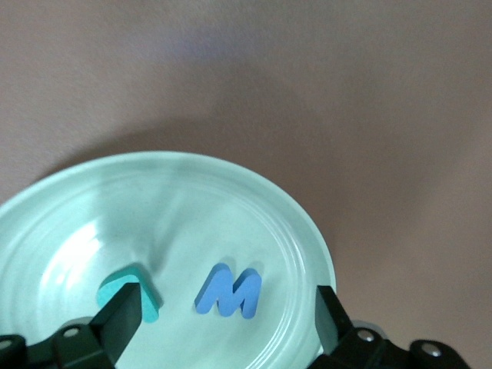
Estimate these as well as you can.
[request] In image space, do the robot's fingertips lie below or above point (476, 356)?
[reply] The robot's fingertips appear above point (476, 356) in the photo.
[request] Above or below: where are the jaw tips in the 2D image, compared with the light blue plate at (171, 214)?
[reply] The jaw tips appear below the light blue plate at (171, 214) in the 2D image.
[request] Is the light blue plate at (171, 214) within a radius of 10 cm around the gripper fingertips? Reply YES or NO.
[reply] YES
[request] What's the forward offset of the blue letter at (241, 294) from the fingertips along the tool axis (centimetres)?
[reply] I'd say 1.6 cm.
